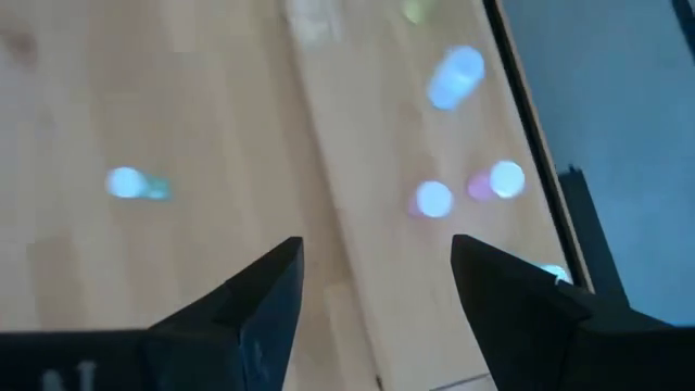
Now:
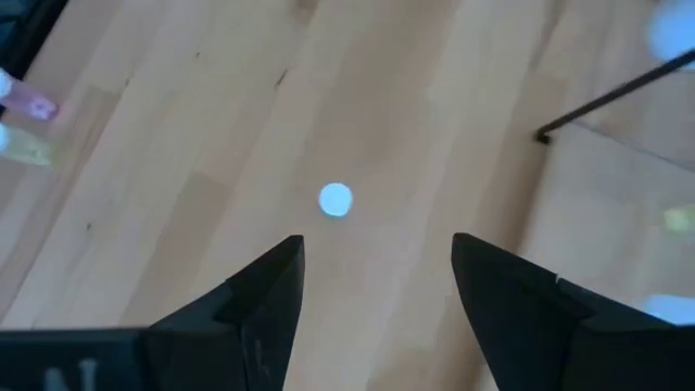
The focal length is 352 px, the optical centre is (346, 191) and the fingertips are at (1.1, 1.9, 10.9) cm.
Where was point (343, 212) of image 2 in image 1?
[157, 197]
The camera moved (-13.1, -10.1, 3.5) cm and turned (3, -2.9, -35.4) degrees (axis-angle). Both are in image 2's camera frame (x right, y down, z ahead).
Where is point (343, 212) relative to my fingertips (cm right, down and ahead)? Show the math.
Match in image 1: (157, 197)
Lens distortion: small
Corrected for the turn = (157, 197) rotated by (-3, 2.9, 35.4) degrees = (204, 112)
Disparity in x = 204 - 343 = -139 px
Pixels from centre = 204 - 346 = -142 px
Depth = (focal length · move right - pixels from centre · move ahead) / disparity = (352 · (-13.1) - (-142) · 3.5) / (-139) = (-4611.2 - (-497)) / (-139) = -4114.2 / (-139) = 29.6 cm
Right of the camera = (x - centre x) · depth / focal length = (343 - 346) · 29.6 / 352 = -0.3 cm
Down from the camera = (y - centre y) · depth / focal length = (212 - 191) · 29.6 / 352 = 1.8 cm
Offset = (right, down, depth) - fingertips = (-0.3, 1.8, 29.6) - (1.1, 1.9, 10.9) = (-1.4, -0.1, 18.7) cm
Between the fingers? no
